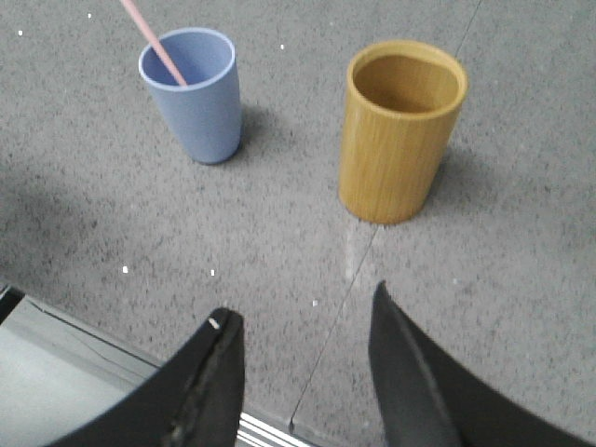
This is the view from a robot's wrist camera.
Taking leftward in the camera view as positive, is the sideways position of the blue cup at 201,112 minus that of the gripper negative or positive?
positive
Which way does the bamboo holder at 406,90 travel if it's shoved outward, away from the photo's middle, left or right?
right
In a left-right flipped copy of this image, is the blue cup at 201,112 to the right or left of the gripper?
right
